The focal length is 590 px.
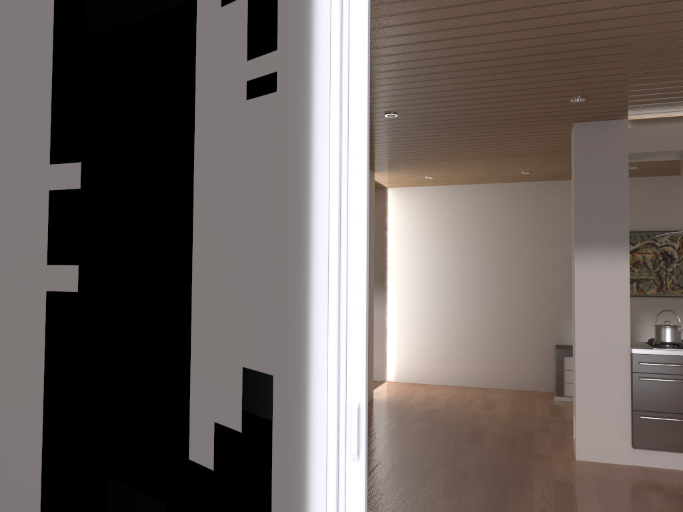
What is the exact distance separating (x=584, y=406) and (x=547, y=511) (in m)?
1.28

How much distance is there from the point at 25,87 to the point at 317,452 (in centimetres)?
166

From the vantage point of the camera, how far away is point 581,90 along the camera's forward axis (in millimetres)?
3969

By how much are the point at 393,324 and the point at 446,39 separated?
5.49m

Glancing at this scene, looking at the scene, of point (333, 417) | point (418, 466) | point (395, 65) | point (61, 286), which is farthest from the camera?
point (418, 466)

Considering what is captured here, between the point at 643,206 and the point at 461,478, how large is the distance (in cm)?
470

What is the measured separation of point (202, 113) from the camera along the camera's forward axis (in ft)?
6.27

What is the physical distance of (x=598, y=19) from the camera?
2.88 metres

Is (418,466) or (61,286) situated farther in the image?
(418,466)

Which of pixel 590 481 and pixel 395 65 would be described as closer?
pixel 395 65

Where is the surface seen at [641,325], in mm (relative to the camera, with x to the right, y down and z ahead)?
(3657, 842, 7215)

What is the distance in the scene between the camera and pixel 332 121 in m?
1.77

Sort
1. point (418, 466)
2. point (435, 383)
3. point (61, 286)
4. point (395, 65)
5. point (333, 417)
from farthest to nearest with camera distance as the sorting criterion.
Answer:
1. point (435, 383)
2. point (418, 466)
3. point (395, 65)
4. point (61, 286)
5. point (333, 417)

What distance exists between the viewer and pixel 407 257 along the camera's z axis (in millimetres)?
8184

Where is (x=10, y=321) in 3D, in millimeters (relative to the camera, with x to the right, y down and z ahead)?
(-1197, 237, 2137)

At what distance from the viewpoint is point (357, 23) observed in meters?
1.78

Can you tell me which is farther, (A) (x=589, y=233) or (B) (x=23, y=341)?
(A) (x=589, y=233)

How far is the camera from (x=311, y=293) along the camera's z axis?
1.77m

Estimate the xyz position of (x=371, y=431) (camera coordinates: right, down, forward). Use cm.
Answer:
(28, 164, 551)

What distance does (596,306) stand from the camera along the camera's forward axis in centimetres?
468

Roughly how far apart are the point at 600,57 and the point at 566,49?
270 millimetres

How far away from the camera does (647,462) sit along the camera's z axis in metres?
4.53

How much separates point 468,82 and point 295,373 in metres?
2.70
